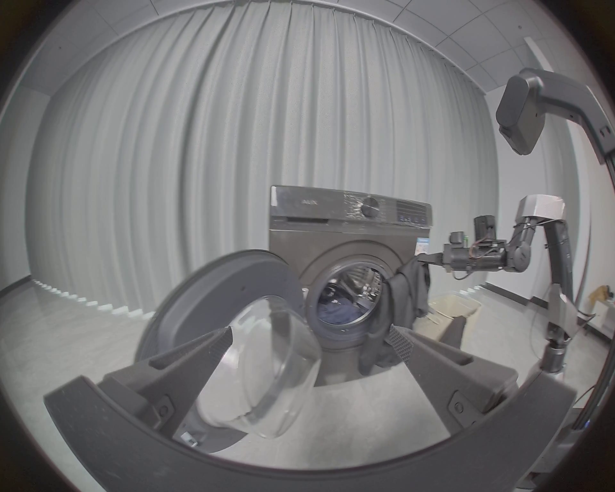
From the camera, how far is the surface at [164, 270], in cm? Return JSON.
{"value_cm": 84.2}
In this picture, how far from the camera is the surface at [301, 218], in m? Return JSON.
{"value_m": 0.466}
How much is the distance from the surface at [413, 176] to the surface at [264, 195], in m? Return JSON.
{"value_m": 1.082}
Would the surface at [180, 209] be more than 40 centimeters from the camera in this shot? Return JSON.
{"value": true}
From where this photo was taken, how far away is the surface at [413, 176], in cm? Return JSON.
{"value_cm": 107.0}
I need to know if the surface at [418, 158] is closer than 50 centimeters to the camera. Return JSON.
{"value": false}
